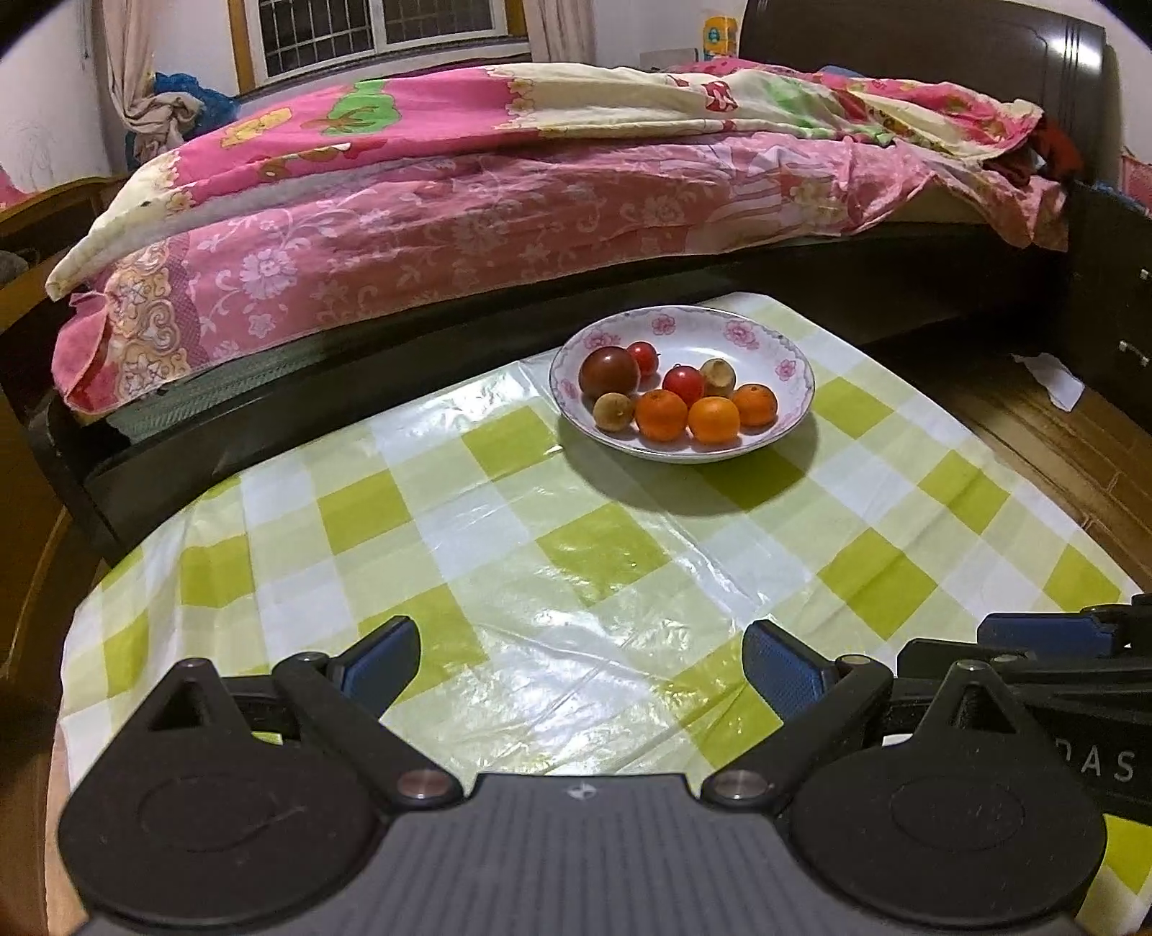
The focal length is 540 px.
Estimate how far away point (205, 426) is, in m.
0.34
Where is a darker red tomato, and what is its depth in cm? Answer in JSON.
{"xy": [685, 381], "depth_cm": 35.1}
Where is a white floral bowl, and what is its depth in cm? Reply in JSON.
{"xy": [682, 333], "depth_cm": 42.0}
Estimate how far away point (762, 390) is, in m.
0.34
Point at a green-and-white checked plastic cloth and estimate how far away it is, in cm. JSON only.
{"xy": [582, 590], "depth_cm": 28.2}
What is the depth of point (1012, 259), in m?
0.74
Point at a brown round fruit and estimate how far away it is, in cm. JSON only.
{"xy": [610, 369], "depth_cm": 35.5}
